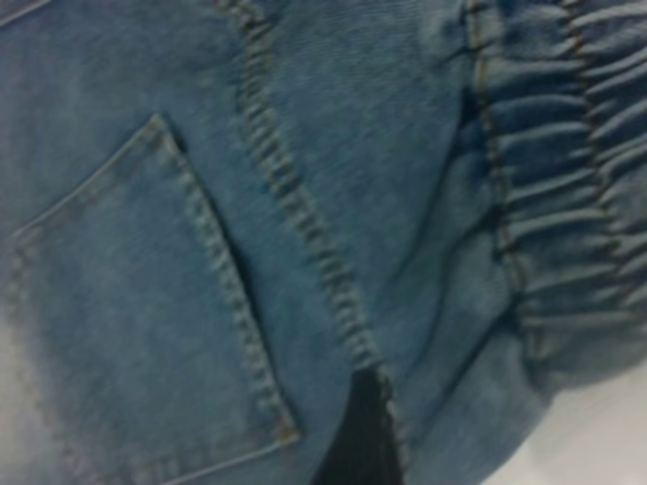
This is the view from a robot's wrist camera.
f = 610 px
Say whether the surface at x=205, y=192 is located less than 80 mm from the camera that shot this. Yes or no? No.
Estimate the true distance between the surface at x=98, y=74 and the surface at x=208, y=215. Going straight from the surface at x=98, y=74 to the surface at x=208, y=215 covers 67 mm.
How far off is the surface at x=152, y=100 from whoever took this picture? Along the camera's viewing axis, the surface at x=152, y=100 is 211 mm out.
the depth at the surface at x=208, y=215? The distance between the lens and the surface at x=208, y=215 is 203 mm.
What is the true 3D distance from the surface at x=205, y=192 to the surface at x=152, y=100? The surface at x=152, y=100 lies at a distance from the surface at x=205, y=192 of about 39 mm.
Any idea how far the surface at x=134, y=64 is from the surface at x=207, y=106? The 3D distance between the surface at x=134, y=64 and the surface at x=207, y=106 comes to 35 mm.
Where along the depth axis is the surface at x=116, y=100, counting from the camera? In this image, the depth of the surface at x=116, y=100 is roughly 217 mm.
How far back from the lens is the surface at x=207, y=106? The surface at x=207, y=106 lies at roughly 198 mm from the camera.
